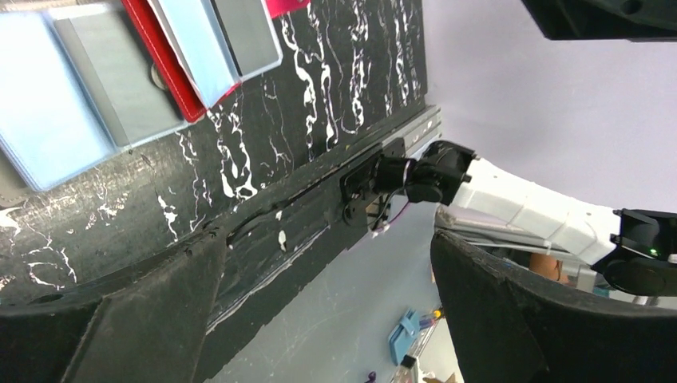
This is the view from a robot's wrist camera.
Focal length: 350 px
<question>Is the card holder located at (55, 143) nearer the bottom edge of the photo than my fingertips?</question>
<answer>No.</answer>
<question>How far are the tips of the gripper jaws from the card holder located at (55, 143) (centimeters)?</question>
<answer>The gap is 18.6 centimeters.</answer>
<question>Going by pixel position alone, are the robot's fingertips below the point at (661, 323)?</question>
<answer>No.</answer>
